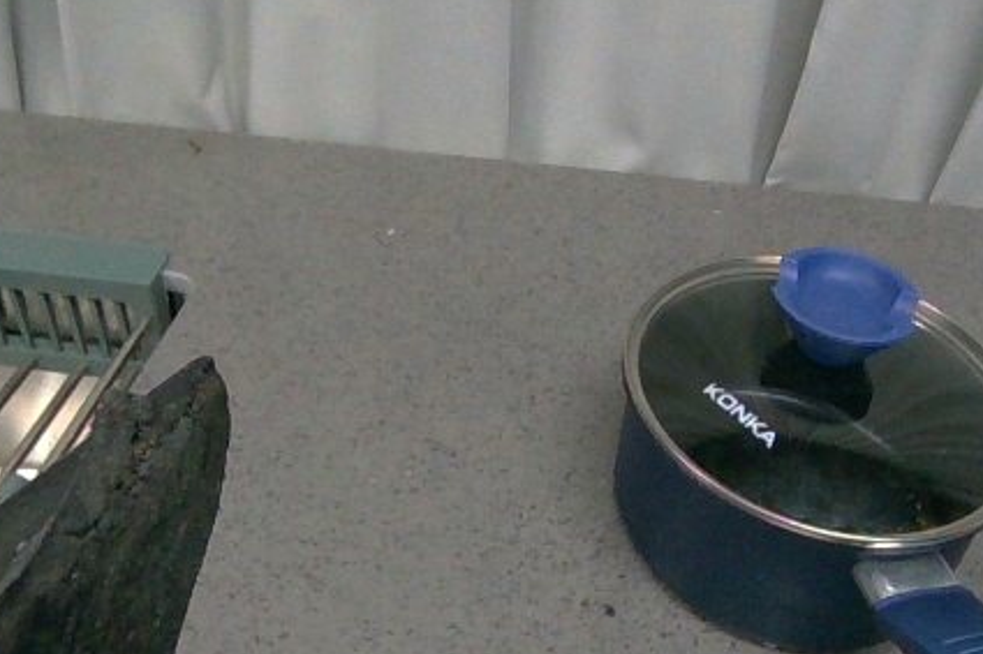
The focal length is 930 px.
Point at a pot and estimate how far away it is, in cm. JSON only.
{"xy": [806, 498], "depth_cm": 34.4}
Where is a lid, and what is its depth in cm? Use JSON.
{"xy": [775, 435], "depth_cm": 36.8}
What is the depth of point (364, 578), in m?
0.402
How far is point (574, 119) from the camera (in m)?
0.704
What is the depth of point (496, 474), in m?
0.457
